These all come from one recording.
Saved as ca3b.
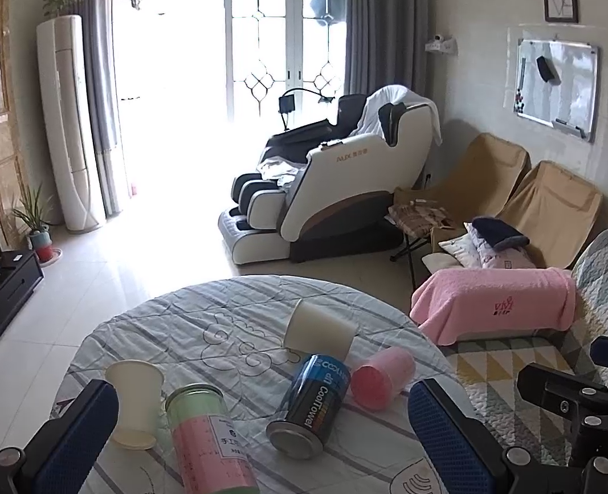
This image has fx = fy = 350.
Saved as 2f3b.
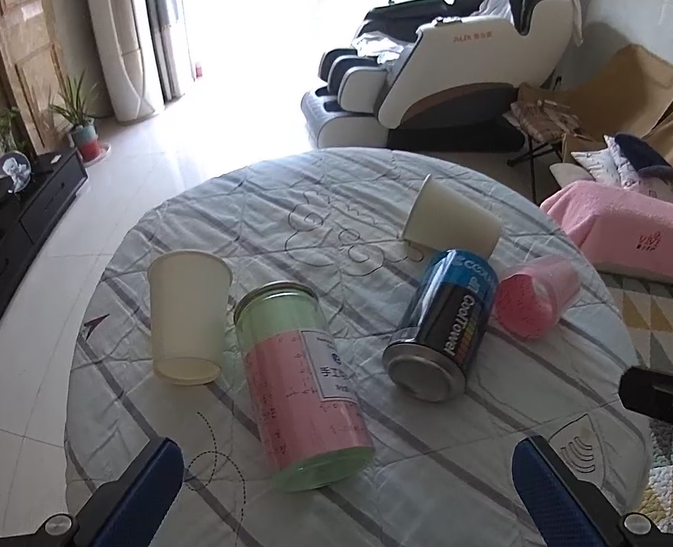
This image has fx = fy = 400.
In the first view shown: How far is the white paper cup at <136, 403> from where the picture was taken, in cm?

31.6

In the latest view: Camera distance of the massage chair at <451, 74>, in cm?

156.4

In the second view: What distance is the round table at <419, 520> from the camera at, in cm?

22.4

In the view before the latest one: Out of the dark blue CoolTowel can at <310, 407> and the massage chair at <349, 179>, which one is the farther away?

massage chair

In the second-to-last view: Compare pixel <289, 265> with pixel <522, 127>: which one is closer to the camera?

pixel <522, 127>

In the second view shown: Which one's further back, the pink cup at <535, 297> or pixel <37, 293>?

pixel <37, 293>

